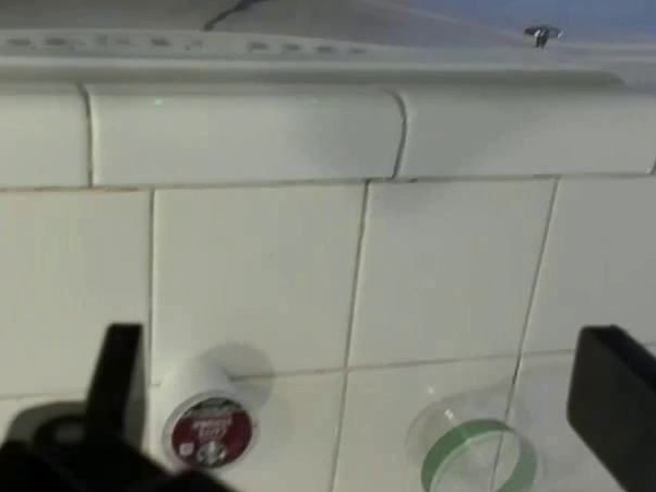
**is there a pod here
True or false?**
true

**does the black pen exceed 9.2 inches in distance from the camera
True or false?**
not in view

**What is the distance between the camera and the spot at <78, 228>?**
14.7 inches

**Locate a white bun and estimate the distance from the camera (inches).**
not visible

